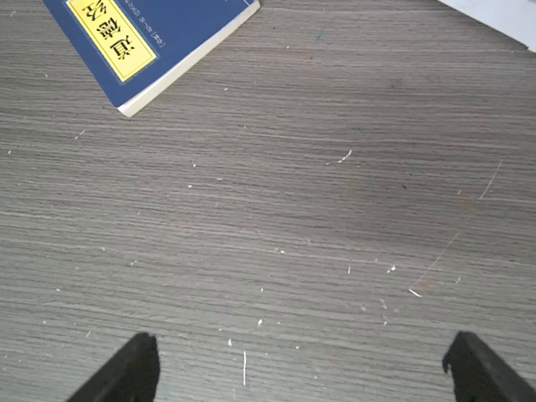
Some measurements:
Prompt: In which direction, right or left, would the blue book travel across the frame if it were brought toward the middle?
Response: right

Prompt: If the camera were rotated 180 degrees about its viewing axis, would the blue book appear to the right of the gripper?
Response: yes

